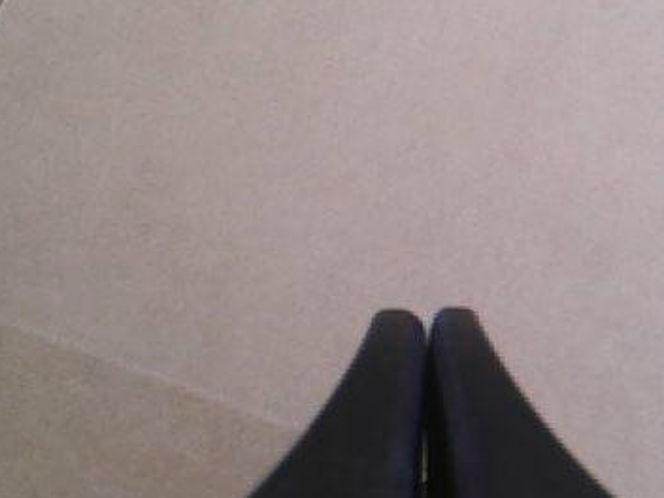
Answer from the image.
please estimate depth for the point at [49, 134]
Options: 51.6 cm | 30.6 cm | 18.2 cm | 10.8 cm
30.6 cm

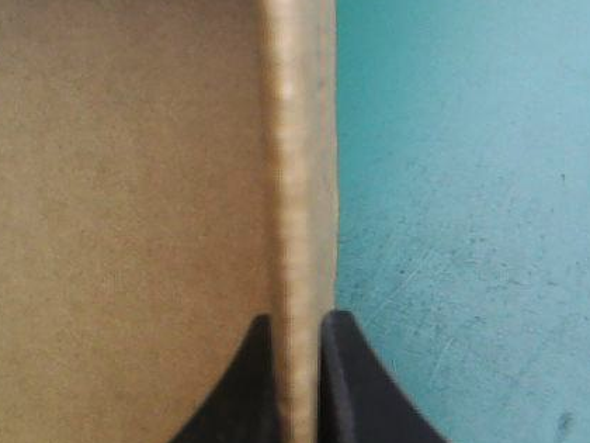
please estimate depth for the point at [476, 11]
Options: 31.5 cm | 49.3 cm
49.3 cm

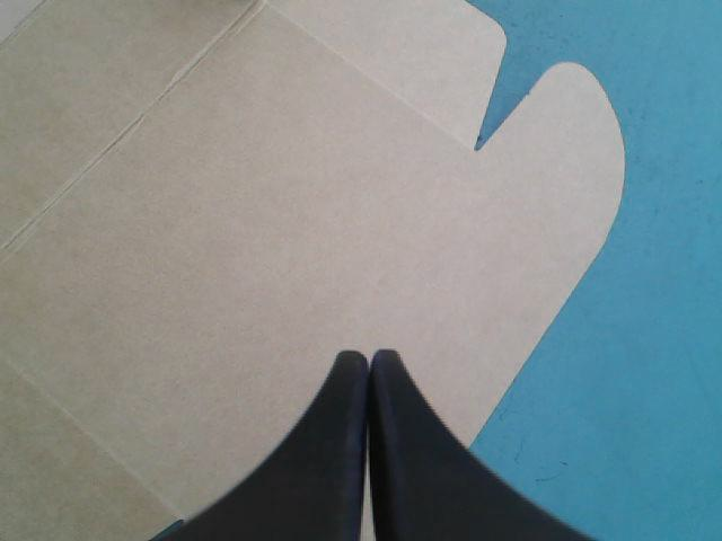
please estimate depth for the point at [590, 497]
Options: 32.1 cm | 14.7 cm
32.1 cm

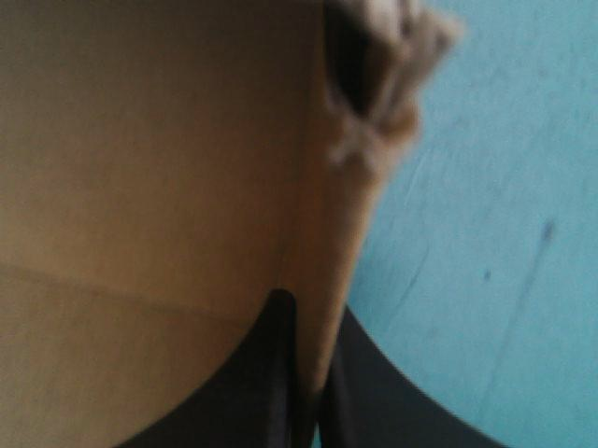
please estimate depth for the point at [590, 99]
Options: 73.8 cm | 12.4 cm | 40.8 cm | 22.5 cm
22.5 cm

